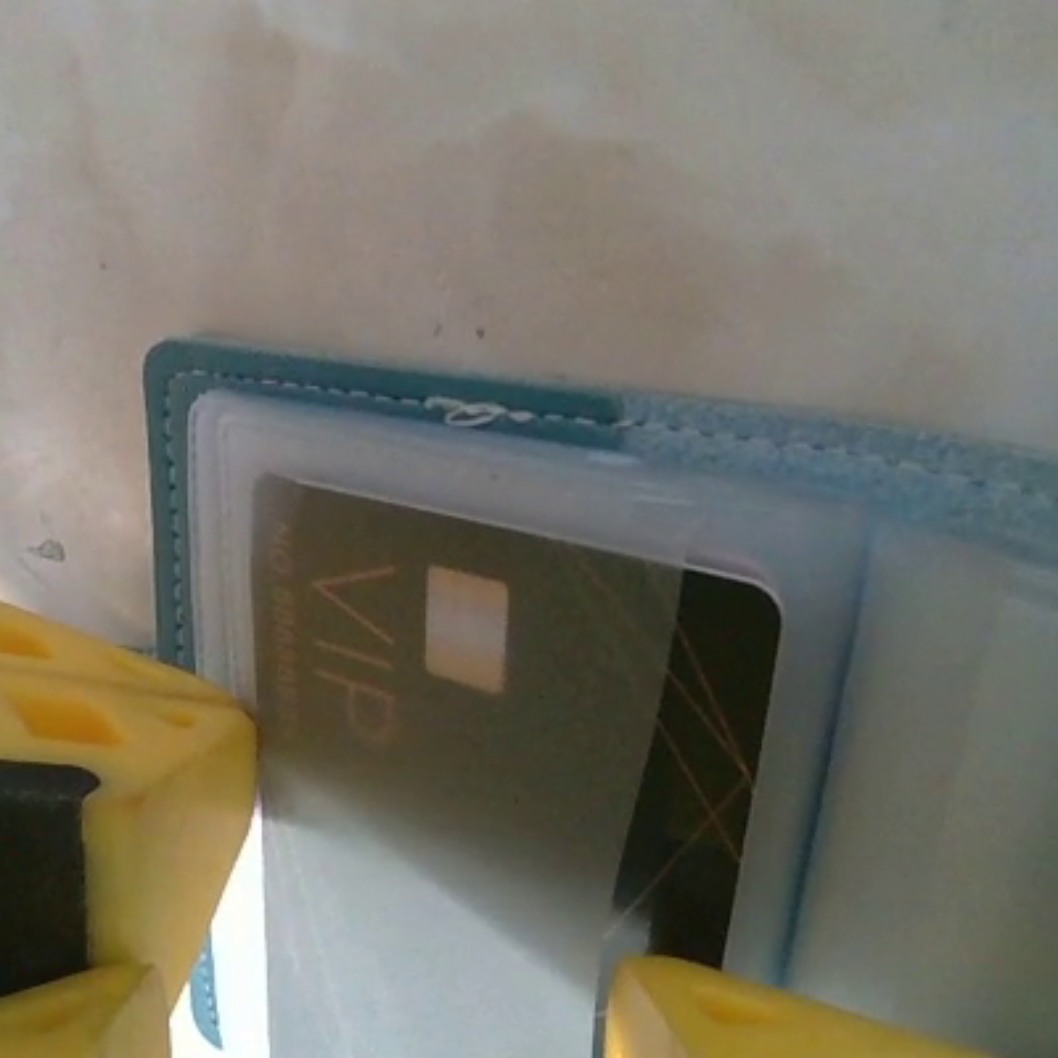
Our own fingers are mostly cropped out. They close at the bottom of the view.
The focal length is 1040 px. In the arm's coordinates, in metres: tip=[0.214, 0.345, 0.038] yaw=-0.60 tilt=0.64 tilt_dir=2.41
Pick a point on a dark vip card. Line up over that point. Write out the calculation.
Dark vip card: at (514, 720)
Where the gripper would land: (504, 893)
Offset right in the picture ≈ -0.001 m
Offset up in the picture ≈ 0.020 m
Picture right, in the arm's axes = (cos(yaw), sin(yaw)) = (cos(-0.60), sin(-0.60)) = (0.825, -0.565)
Picture up, in the arm's axes = (-sin(yaw), cos(yaw)) = (0.565, 0.825)
Move = offset right · picture right + offset up · picture up = -0.001 · (0.825, -0.565) + 0.020 · (0.565, 0.825) = (0.010, 0.017) m
New position = tip + move = (0.214, 0.345) + (0.010, 0.017) = (0.224, 0.362) m
Distance to move = √(0.010² + 0.017²) = 0.01972 m
Lined up before moving (within 0.02 m)? 0.01972 < 0.02, so yes
